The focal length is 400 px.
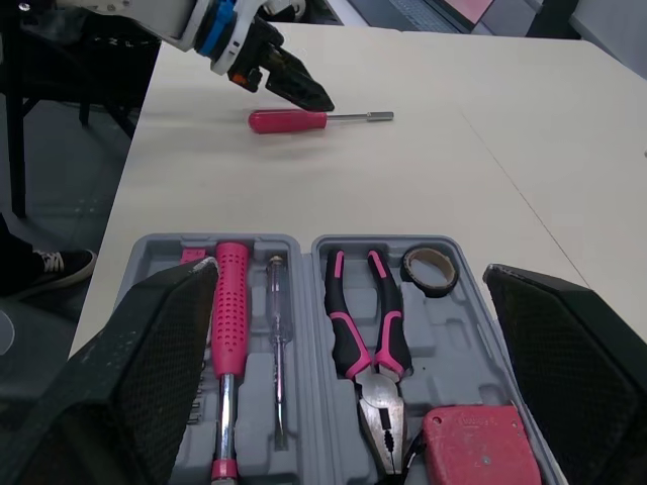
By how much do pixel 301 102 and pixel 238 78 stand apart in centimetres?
6.5

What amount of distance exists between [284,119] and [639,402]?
403 mm

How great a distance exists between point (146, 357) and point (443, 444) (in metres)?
0.19

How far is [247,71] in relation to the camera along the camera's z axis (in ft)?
1.22

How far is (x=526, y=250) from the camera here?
33.8 cm

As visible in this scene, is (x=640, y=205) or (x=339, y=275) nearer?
(x=339, y=275)

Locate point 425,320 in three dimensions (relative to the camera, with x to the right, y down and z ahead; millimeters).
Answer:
(68, 51, 265)

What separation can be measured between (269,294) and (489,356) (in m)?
0.15

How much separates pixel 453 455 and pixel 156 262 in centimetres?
22.9

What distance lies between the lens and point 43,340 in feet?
1.14

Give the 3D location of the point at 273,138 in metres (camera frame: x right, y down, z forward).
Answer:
(-0.052, -0.112, 0.415)

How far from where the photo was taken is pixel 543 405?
7.8cm

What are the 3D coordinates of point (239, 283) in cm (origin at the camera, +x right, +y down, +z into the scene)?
(-5.7, 2.6, 26.8)

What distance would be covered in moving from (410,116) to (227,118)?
214mm

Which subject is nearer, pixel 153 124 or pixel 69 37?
pixel 153 124

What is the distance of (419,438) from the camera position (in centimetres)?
21.6

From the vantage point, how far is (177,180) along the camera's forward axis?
35.9 centimetres

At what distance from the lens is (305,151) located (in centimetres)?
40.5

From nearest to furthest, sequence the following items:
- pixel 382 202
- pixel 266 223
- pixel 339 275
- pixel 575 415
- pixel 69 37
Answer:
pixel 575 415 → pixel 339 275 → pixel 266 223 → pixel 382 202 → pixel 69 37

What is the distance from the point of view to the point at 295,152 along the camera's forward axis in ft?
1.32

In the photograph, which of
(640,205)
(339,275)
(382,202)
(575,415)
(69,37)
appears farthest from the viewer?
(69,37)

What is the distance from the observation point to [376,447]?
0.680ft
